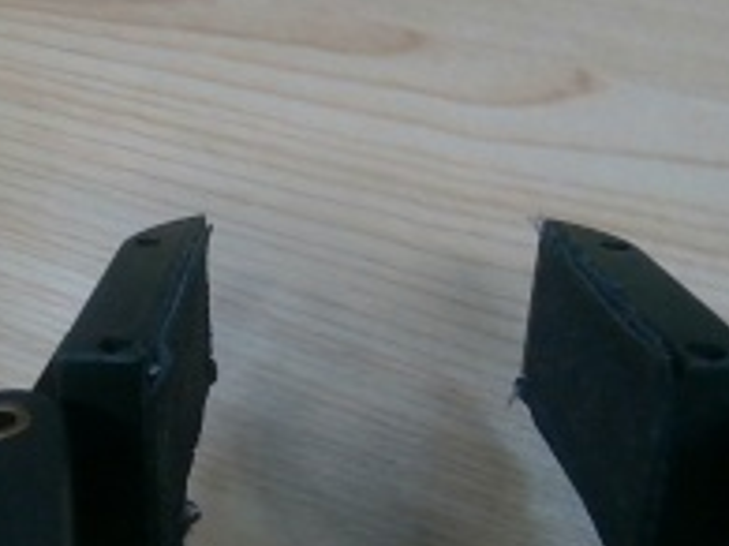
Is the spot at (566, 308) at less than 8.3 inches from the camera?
yes
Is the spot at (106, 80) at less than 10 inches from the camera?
yes
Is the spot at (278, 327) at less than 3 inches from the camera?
no
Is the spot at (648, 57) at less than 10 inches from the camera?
yes
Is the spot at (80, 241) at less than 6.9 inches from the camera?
yes
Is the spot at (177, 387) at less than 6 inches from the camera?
yes
